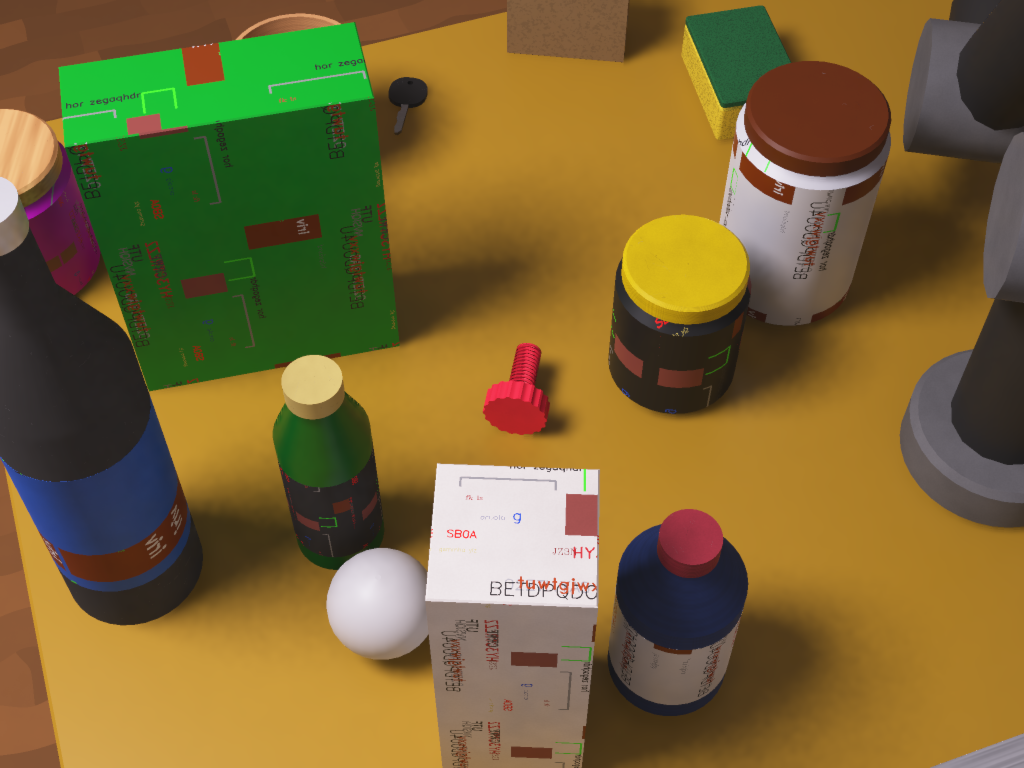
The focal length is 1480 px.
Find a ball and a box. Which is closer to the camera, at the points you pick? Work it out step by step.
Ball: pixel (379, 604), depth ~ 76.2 cm
Box: pixel (513, 613), depth ~ 62.0 cm
Comparison: 62.0 < 76.2
Answer: box
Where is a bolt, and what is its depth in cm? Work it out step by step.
Location: (519, 396)
Opposite edges: (511, 433), (529, 343)
Apparent span = sqrt((529 - 511)**2 + (433 - 343)**2) = 92 px
Real span ~ 5.6 cm
Depth = focal length * real span / apparent span = 1480 * 5.6 / 92 = 90.1 cm
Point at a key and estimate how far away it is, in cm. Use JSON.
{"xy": [406, 97], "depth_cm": 105.2}
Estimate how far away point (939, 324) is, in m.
0.94
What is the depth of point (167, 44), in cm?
207.0
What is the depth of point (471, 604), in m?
0.61
